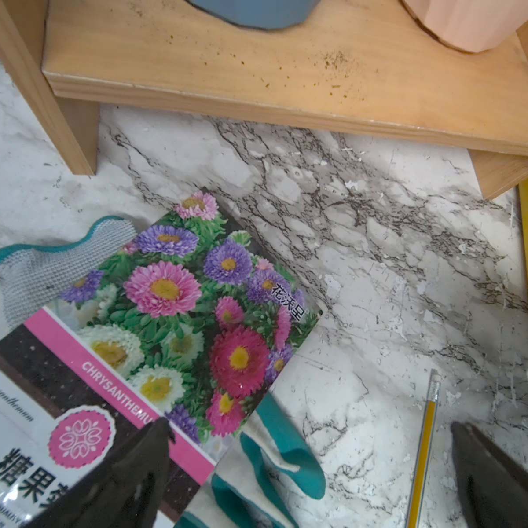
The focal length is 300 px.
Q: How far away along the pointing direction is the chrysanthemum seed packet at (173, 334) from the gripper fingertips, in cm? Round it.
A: About 6 cm, forward only.
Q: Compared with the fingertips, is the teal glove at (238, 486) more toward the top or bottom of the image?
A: The teal glove at (238, 486) is closer to the bottom edge than the fingertips.
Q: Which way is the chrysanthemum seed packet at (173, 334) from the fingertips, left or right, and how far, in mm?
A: Best guess: 72 mm to the left.
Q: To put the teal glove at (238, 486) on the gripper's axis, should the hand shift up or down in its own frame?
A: Move down.
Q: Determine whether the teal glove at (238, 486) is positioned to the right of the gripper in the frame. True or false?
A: False
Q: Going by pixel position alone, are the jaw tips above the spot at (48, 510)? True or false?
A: True.
